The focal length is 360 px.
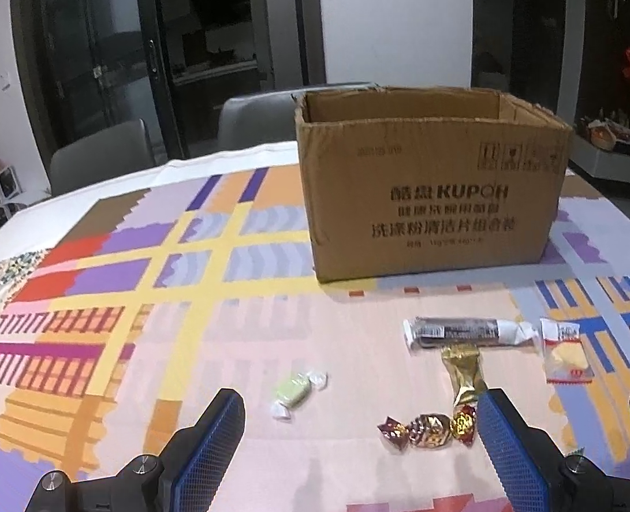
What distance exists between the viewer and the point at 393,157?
0.253 meters

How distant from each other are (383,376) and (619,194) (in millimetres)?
2699

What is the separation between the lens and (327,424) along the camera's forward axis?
21.4 cm

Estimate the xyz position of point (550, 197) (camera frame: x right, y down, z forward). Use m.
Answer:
(0.207, -0.059, 0.265)

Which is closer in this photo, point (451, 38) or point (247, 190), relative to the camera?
point (247, 190)

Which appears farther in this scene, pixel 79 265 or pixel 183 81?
pixel 183 81

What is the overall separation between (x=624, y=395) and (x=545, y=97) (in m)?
3.014

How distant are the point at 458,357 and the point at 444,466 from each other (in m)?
0.082

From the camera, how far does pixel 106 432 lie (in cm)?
22.2

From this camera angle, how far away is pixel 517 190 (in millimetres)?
264

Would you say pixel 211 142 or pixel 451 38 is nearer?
pixel 451 38

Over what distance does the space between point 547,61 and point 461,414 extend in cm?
313.8

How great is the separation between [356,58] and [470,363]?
4.361 ft

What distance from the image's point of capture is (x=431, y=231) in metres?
0.292

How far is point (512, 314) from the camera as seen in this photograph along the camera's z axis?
10.52 inches

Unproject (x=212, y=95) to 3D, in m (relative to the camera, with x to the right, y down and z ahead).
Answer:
(-1.021, -1.571, 3.123)

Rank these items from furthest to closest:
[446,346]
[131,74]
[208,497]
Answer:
[131,74] > [446,346] > [208,497]

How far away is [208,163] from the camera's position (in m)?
0.693

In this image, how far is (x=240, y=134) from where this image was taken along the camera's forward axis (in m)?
0.739

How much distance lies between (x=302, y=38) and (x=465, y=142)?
4.168 feet

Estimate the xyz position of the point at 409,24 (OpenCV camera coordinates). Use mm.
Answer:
(325, -914, 1135)

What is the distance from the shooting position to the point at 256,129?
2.416ft

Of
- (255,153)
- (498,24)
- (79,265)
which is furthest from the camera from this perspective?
(498,24)
